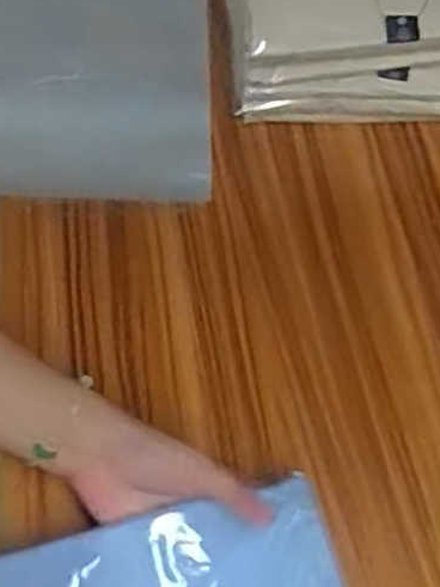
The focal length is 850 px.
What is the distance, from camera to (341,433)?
0.60 m

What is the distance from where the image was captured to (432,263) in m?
0.66

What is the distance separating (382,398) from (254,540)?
0.491 feet

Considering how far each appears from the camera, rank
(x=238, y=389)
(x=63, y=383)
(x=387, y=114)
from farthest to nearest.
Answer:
(x=387, y=114), (x=238, y=389), (x=63, y=383)

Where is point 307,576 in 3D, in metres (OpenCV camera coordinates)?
(0.051, 0.166, 0.524)

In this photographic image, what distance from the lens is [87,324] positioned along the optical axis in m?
0.62

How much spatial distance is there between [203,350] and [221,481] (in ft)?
0.43

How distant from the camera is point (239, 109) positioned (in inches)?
26.70

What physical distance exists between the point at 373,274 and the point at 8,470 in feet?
1.00

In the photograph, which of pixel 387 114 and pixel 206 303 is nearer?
pixel 206 303

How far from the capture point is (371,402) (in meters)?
0.61

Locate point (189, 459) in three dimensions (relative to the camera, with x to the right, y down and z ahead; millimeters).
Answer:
(-18, 97, 512)

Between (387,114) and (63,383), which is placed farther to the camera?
(387,114)

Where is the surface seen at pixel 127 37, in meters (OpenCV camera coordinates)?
(-0.082, -0.228, 0.734)

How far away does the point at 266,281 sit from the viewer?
0.65m

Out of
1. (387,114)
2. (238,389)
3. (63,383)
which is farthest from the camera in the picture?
(387,114)

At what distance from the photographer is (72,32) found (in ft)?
2.42

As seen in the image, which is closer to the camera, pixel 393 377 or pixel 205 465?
pixel 205 465

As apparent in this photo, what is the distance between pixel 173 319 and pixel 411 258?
7.48 inches

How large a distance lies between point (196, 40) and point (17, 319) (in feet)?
0.99

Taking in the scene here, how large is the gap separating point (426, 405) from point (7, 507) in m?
0.29

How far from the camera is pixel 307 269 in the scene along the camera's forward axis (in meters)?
0.66

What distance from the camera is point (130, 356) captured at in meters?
0.61
